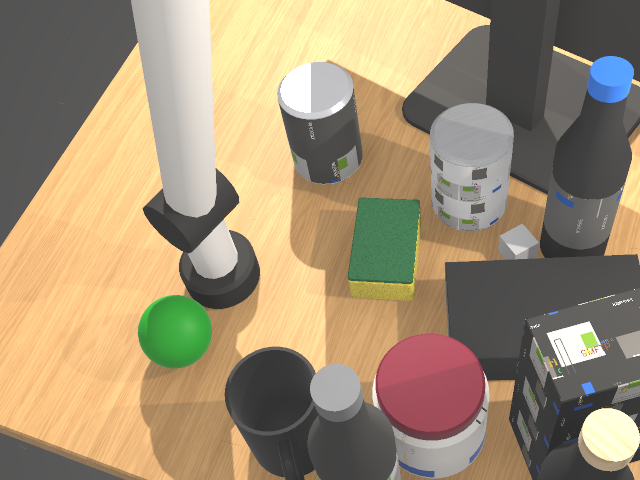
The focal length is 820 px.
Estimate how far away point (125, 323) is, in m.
0.80
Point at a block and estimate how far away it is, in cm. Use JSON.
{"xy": [518, 244], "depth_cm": 75.9}
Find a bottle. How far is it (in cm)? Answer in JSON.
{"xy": [349, 430], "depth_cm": 50.4}
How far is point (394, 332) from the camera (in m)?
0.76
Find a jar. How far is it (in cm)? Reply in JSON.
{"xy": [433, 403], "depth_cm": 61.0}
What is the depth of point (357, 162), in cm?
85.3
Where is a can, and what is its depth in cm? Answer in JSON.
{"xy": [470, 165], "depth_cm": 71.5}
